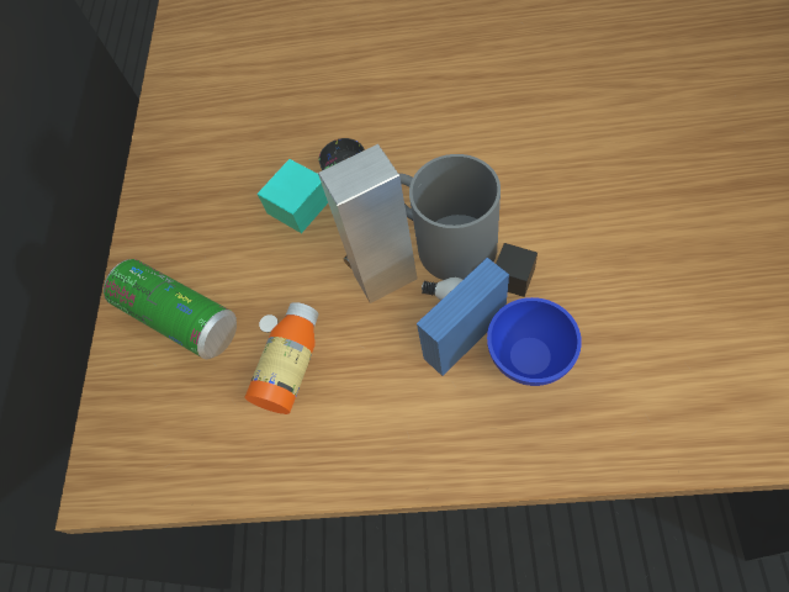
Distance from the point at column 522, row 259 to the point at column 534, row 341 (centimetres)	7.8
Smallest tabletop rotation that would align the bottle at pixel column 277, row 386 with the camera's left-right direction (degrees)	74
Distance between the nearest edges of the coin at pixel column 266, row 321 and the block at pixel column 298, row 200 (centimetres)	10.0
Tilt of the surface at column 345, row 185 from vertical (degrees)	90
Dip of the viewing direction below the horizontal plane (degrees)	62
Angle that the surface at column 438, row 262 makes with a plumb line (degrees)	0
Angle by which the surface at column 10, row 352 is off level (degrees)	90
